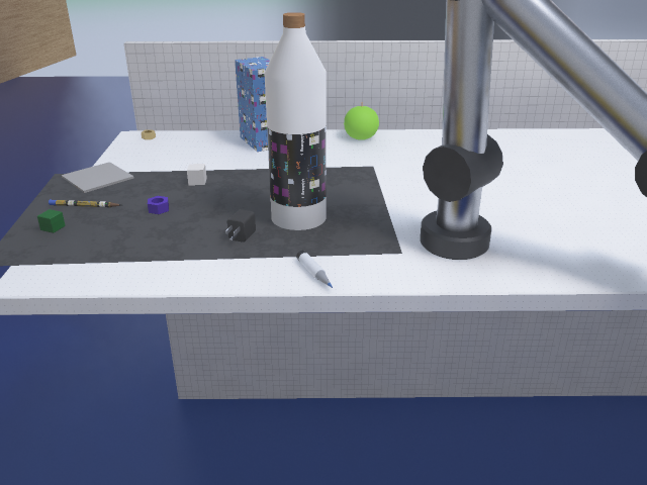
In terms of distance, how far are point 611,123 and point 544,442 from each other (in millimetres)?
1319

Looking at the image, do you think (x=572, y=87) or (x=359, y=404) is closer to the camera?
(x=572, y=87)

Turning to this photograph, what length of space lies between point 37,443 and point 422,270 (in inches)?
57.21

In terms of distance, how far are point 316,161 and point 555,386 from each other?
138.6cm

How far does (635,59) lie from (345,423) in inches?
49.08

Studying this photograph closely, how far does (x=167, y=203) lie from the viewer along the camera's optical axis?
3.334 ft

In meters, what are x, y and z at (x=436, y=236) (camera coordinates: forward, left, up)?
(0.881, -0.159, 0.008)

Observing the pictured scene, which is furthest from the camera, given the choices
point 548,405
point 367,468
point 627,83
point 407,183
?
point 548,405

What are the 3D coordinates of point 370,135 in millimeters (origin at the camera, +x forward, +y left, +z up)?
(1297, -98, 222)

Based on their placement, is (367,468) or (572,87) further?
(367,468)

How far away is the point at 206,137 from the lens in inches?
52.43

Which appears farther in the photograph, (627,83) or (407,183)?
(407,183)

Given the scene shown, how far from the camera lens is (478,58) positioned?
77.4 cm

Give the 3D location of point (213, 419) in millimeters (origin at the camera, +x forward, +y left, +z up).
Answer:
(1884, 331, -536)

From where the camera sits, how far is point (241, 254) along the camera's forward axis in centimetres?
90.2

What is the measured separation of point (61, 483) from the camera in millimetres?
1682

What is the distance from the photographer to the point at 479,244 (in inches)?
34.54

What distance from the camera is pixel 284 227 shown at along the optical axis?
3.179 ft

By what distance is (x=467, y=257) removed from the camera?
0.881 meters

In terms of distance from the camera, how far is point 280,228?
3.180 ft

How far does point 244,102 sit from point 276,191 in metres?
0.383

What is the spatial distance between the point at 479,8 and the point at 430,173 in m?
0.219

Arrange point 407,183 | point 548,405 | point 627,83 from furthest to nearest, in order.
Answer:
point 548,405 > point 407,183 > point 627,83
